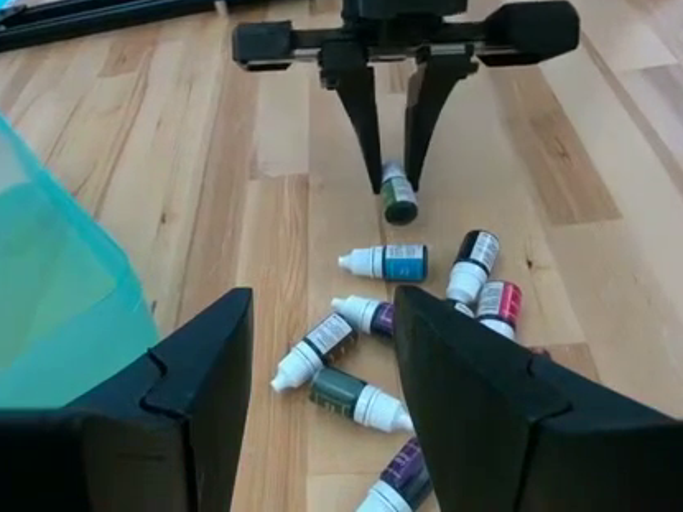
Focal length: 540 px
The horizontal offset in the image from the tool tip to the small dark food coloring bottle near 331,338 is 0.6 inches to the right.
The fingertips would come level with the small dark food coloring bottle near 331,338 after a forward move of 5.1 inches.
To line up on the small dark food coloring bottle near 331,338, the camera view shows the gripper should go down.
